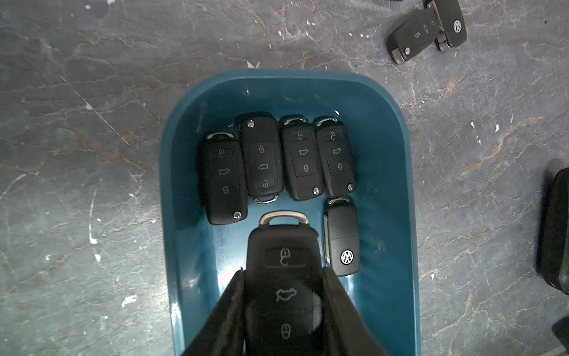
To fit around the black buttoned car key at (x=338, y=165), the fingers should spread 3 centimeters.
